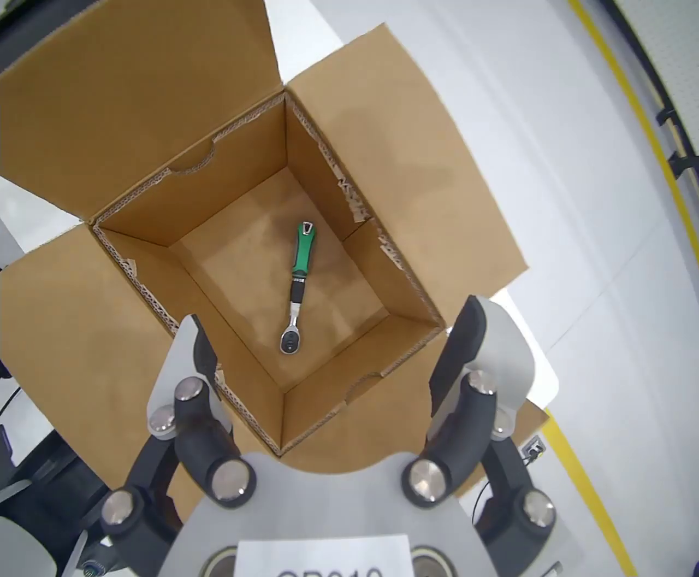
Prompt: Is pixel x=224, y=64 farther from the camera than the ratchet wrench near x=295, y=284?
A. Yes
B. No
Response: B

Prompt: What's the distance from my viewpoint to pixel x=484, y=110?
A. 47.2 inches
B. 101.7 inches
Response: A

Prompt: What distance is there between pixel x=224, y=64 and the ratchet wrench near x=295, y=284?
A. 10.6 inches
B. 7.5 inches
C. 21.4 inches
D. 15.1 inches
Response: A

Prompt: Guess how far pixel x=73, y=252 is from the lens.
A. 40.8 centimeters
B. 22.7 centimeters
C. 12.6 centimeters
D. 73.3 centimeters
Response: B

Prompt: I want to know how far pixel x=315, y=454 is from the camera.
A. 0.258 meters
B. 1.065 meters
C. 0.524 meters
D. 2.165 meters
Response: A

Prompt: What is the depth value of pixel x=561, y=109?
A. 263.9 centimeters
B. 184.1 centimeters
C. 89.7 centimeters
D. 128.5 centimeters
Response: D

